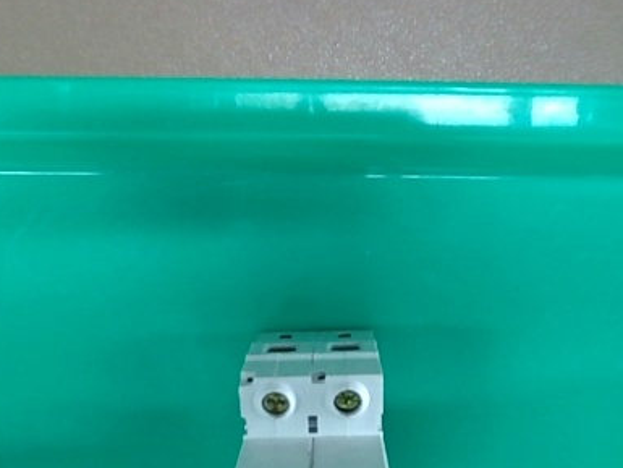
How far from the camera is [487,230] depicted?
0.596ft

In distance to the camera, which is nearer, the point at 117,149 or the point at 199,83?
the point at 199,83

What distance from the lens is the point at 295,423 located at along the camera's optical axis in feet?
0.493

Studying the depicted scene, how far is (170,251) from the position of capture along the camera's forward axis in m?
0.188

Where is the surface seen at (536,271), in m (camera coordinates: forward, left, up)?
(0.183, -0.067, -0.011)

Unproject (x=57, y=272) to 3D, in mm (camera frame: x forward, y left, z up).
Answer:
(190, 75, -12)

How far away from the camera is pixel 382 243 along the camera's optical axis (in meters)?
0.184

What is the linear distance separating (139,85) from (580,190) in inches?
4.81

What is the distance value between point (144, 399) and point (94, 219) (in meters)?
0.057

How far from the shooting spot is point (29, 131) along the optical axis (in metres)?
0.154

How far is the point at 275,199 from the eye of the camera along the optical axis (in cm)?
18.4

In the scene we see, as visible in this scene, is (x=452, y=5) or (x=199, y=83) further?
(x=452, y=5)

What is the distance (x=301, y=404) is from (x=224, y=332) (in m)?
0.049

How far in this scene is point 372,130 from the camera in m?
0.149

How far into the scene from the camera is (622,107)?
0.472 ft

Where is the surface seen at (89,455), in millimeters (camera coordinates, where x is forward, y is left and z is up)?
(200, 71, -71)

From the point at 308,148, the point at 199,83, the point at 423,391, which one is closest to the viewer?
the point at 199,83

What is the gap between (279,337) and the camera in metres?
0.185

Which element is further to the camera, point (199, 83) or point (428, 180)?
point (428, 180)

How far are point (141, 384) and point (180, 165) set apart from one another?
69 mm

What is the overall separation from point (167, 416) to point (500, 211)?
0.395 ft

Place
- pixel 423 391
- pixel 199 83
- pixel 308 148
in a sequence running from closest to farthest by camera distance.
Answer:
pixel 199 83 → pixel 308 148 → pixel 423 391
